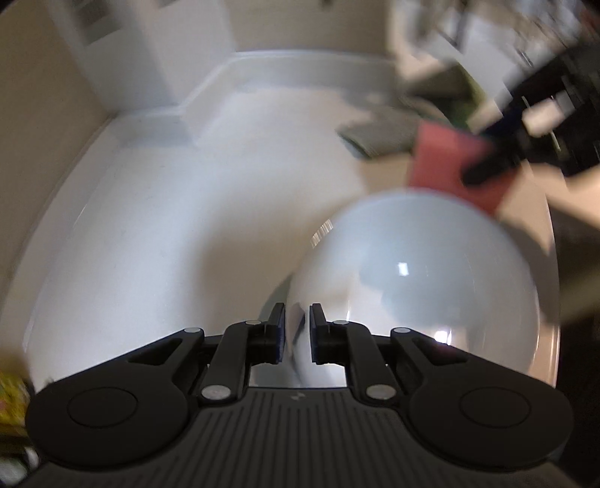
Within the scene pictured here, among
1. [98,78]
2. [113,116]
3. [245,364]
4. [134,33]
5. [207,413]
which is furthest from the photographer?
[113,116]

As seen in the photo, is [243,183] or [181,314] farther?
[243,183]

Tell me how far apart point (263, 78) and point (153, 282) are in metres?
0.323

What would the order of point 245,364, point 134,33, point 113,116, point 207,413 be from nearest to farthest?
1. point 207,413
2. point 245,364
3. point 134,33
4. point 113,116

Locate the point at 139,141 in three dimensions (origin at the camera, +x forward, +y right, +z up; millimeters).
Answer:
(346, -240, 155)

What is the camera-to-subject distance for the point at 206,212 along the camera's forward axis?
0.901 ft

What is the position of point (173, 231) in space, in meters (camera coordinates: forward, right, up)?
(0.269, -0.132, 0.015)

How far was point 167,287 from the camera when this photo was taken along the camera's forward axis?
239 millimetres

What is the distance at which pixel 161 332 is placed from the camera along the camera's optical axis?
0.715ft

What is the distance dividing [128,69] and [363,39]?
294 millimetres

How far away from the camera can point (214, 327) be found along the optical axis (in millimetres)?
216

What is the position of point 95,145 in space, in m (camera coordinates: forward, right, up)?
(0.308, -0.300, 0.147)

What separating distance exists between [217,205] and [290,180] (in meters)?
0.080

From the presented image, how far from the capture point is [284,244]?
0.245 metres

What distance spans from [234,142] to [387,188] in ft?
0.625

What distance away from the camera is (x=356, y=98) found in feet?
1.105

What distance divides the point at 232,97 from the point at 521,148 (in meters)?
0.382

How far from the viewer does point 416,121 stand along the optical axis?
0.860ft

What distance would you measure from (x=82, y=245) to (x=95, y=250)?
0.115 ft

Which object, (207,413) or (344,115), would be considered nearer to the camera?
(207,413)

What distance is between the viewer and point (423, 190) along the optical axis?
186 millimetres

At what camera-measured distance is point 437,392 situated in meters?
0.055
